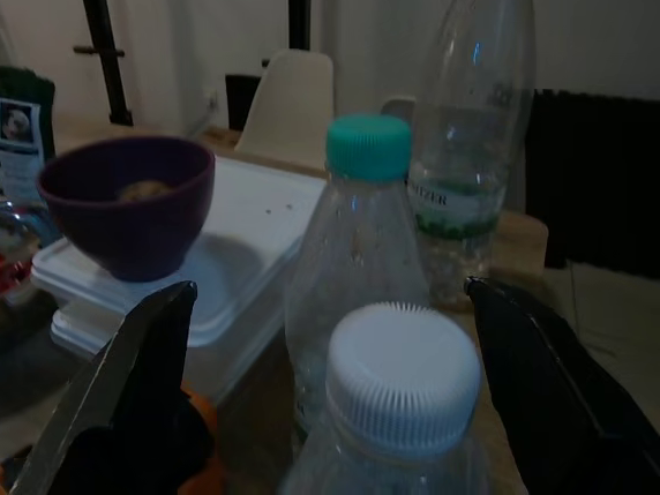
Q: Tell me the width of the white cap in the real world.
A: Roughly 2.7 cm.
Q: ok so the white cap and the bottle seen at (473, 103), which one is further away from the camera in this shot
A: The bottle.
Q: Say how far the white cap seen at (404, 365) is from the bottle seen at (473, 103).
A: Roughly 23.9 cm.
